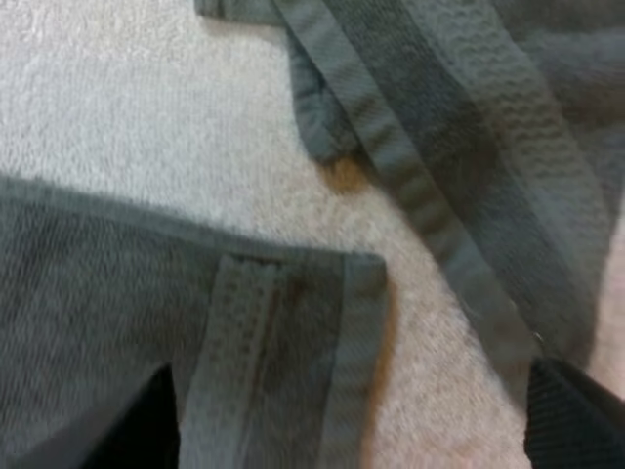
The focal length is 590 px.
I need the actual distance from the crumpled towel at (460, 118) to point (378, 294), not the on-screen one. Round it.
9 cm
Looking at this photo, is the crumpled towel at (460, 118) or point (57, 418) farther from where the picture was taken?
the crumpled towel at (460, 118)
What distance is there between point (237, 156) and point (606, 359)? Round it.
22 cm
Range to point (237, 156)? Round it.
29 cm
Find the distance between point (333, 312) and the camera. Round it.
28 cm
Find the distance between point (386, 316) and the camera. Round it.
29 cm
